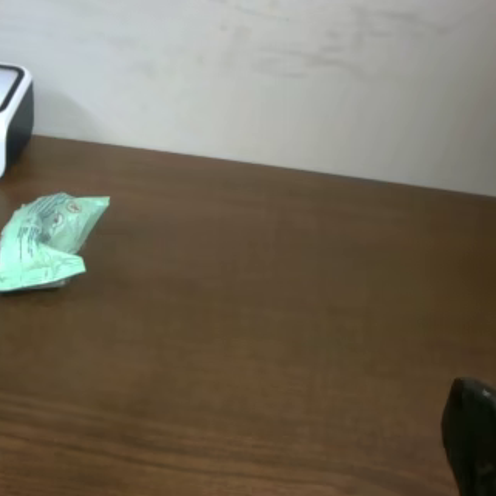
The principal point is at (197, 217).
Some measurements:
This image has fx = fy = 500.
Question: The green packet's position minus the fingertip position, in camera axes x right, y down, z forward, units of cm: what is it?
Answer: [-11.5, -0.5, 25.5]

